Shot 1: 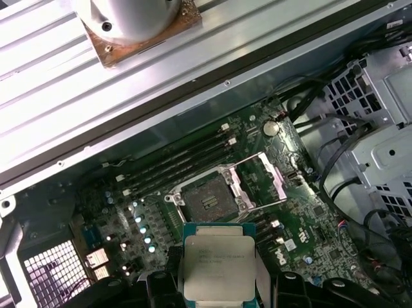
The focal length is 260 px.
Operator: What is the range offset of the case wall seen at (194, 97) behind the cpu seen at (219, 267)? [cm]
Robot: ~3.8 cm
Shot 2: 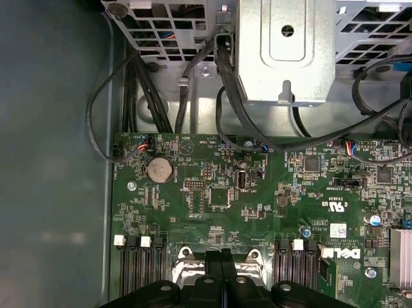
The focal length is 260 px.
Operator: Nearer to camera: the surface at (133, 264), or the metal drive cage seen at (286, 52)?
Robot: the metal drive cage seen at (286, 52)
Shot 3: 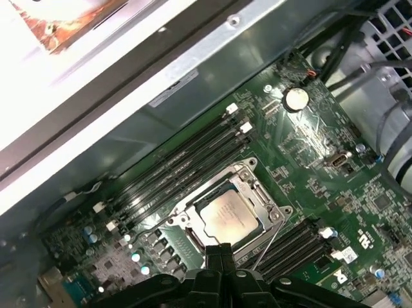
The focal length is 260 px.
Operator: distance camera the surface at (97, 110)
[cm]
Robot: ~9.0 cm
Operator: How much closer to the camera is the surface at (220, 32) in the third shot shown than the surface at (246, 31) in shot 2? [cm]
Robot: 3.9 cm
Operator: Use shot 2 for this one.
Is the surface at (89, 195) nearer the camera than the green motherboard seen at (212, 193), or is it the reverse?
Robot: the surface at (89, 195)
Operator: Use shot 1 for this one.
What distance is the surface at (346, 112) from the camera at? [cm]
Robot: ~32.3 cm
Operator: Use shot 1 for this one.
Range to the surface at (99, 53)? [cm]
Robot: ~35.7 cm
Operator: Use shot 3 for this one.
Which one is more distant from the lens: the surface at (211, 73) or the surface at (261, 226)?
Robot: the surface at (261, 226)
